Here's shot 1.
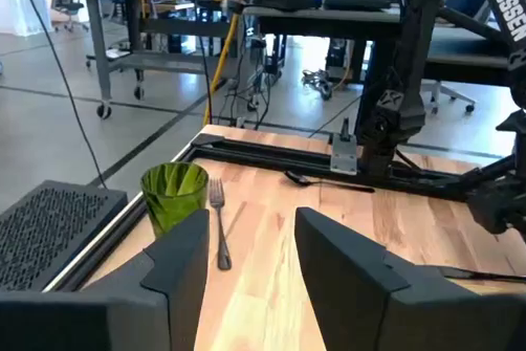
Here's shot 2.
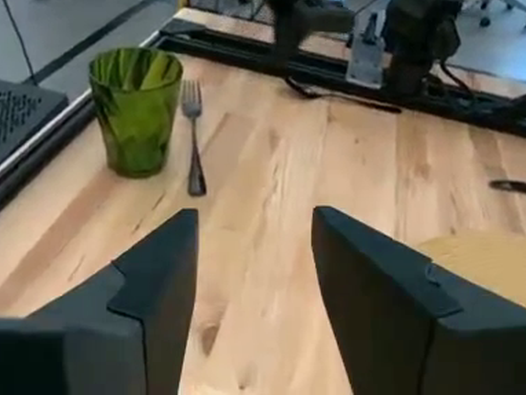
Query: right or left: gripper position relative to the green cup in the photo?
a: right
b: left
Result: a
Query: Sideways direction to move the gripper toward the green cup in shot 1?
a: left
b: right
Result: a
